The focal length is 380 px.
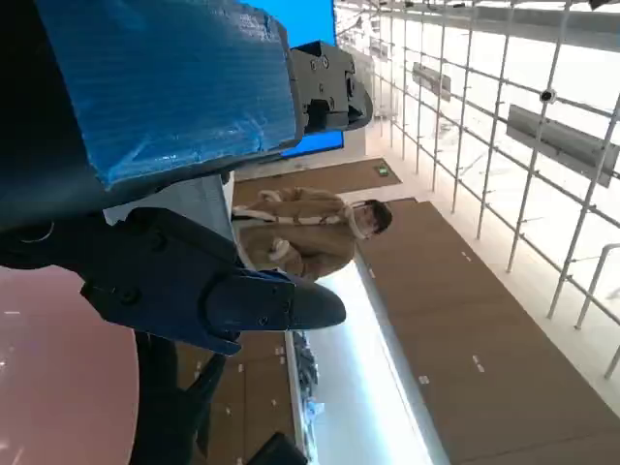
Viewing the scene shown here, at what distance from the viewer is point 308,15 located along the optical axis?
1.23 metres

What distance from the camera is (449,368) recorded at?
2593 mm

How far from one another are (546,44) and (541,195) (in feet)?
4.11

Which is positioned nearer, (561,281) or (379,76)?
(561,281)

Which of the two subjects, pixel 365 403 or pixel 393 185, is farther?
pixel 393 185

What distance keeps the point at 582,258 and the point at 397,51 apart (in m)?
3.45

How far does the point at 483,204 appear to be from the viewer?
13.219 ft

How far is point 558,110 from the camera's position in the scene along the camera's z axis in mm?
3086

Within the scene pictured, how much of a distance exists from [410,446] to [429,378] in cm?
44.2

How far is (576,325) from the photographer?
2.92m

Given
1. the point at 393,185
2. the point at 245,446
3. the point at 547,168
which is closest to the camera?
the point at 245,446

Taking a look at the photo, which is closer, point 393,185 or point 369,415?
point 369,415

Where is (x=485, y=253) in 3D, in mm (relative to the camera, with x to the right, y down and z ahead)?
(1726, 180, 3689)

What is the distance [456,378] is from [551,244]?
1.65 meters

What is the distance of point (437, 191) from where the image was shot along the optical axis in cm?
469.7

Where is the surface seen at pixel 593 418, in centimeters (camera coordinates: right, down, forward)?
(172.9, 111.9, 228.8)

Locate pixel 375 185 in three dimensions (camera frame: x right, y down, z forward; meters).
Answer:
(0.827, -0.613, 4.728)

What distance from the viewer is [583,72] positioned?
9.270 ft

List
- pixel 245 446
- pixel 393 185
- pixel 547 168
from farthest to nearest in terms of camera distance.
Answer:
pixel 393 185 > pixel 547 168 > pixel 245 446

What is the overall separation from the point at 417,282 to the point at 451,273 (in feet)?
1.13

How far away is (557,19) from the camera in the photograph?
2.83m

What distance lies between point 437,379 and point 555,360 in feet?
2.81

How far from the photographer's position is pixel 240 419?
2.46 meters
